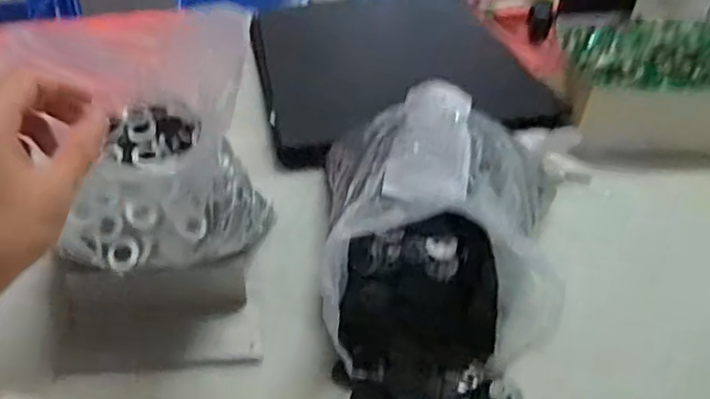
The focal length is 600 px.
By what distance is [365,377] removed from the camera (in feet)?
1.71

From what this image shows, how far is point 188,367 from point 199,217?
6.12 inches

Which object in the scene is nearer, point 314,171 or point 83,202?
point 83,202

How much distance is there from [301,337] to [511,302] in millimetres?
188

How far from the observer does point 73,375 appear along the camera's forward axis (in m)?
0.51

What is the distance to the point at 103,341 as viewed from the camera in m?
0.53

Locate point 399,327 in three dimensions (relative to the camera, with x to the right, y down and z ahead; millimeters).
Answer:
(36, 115, 542)

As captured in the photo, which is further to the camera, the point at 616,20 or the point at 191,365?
the point at 616,20

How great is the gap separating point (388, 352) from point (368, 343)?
0.061 feet

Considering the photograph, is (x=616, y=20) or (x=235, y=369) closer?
(x=235, y=369)

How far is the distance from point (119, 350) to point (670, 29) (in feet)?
2.62

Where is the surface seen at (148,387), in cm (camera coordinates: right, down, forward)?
(-18.3, 16.8, 49.7)

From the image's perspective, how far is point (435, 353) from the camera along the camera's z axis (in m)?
0.53

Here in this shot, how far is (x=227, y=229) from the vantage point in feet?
1.75

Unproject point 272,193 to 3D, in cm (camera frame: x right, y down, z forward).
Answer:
(-10.5, -0.6, 73.4)

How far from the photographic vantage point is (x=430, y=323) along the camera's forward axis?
21.29 inches

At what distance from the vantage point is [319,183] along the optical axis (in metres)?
0.76

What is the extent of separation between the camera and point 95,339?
52.6 centimetres

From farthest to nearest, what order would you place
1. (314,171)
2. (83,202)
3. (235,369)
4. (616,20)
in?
(616,20) → (314,171) → (235,369) → (83,202)

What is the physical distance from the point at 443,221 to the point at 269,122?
36.6 centimetres

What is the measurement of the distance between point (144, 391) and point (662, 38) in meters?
0.76

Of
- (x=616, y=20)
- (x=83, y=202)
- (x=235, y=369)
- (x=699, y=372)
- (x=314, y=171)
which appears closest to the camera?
(x=83, y=202)

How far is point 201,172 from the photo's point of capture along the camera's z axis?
462 mm
